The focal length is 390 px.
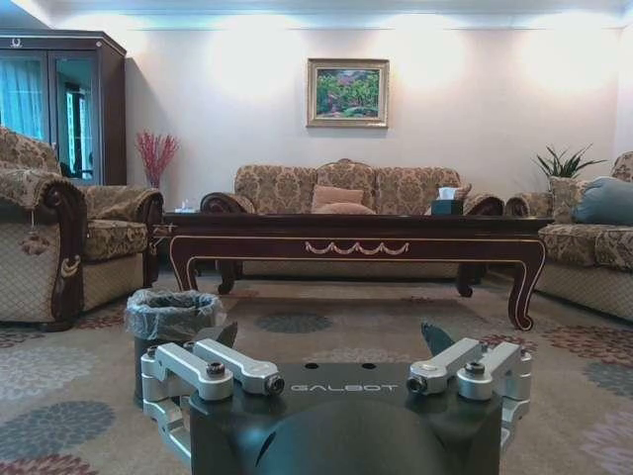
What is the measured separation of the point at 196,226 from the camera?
1.72 metres

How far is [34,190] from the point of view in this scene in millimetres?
1439

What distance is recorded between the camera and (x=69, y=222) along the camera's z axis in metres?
1.65

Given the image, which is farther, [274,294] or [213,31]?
[213,31]

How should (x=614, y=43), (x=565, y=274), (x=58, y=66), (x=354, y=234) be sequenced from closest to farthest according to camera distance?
(x=354, y=234) < (x=565, y=274) < (x=58, y=66) < (x=614, y=43)

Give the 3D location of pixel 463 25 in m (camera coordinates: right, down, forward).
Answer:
(1.465, -2.071, 3.704)

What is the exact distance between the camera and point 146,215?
2.39m

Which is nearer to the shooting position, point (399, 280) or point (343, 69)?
point (399, 280)

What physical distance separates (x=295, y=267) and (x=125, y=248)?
113.2 cm

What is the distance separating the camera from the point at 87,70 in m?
3.42

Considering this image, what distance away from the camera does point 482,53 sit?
371.7 cm

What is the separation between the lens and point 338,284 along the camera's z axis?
2.82 metres

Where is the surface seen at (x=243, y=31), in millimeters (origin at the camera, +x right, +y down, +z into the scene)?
(-659, -2032, 3749)

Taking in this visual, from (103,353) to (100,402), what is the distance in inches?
15.63

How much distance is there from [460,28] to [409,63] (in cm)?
59.0

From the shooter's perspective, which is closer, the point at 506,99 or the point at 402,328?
the point at 402,328

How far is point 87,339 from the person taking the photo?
60.43 inches

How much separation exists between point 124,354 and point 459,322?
145.7cm

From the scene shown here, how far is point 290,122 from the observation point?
3.79m

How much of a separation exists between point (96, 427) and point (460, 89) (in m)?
3.93

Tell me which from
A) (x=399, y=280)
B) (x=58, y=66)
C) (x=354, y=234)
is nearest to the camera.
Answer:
(x=354, y=234)

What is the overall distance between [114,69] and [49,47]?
515 millimetres

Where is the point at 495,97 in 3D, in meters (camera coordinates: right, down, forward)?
(1.782, -1.383, 3.736)
